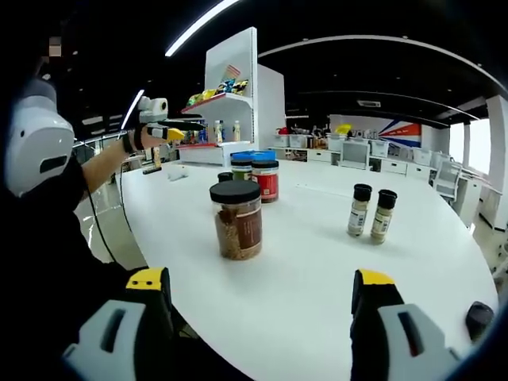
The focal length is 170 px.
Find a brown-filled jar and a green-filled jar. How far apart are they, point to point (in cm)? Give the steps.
Brown-filled jar: pixel (235, 198), depth ≈ 23.7 cm
Green-filled jar: pixel (240, 166), depth ≈ 53.0 cm
Offset across the image ≈ 9.3 cm
Depth offset = 53.0 − 23.7 = 29.3 cm
Straight-line distance = √(offset across the image² + depth offset²) = √(9.3² + 29.3²) = 30.7 cm
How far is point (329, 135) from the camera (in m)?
2.256
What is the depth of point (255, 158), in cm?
105.8
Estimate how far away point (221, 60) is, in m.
1.317
